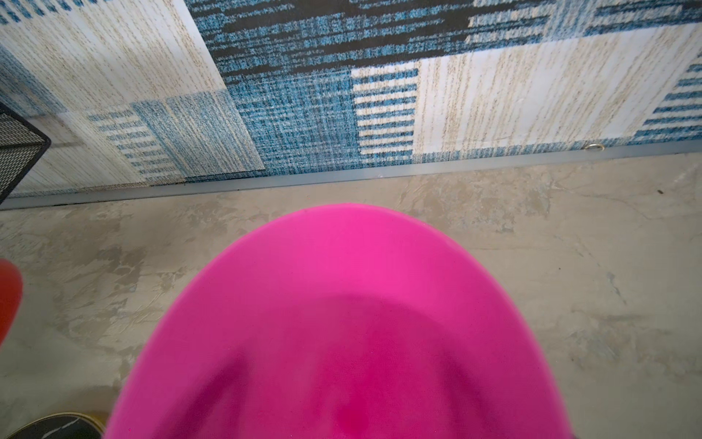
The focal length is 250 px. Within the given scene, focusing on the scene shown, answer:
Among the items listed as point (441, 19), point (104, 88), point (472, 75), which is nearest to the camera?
point (441, 19)

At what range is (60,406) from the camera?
0.213 m

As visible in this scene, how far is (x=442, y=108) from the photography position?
28.3 centimetres

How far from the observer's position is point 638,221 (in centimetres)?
23.0

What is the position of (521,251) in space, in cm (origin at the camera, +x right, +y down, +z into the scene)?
(16.3, 3.0, 23.0)

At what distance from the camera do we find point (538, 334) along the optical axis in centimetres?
19.1

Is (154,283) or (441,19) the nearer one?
(441,19)

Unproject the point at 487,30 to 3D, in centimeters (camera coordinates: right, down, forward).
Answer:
(12.9, -16.0, 22.7)

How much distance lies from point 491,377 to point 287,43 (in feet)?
0.928

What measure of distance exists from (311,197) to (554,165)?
0.920 feet

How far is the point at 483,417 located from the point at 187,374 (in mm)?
93

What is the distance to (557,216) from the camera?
0.799ft

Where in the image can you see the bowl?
(349, 304)

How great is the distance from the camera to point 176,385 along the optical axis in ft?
0.228

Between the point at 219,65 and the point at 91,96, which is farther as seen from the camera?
the point at 91,96

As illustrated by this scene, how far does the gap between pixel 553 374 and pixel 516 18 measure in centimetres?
27.3

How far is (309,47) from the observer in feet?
0.798

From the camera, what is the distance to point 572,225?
0.777 feet
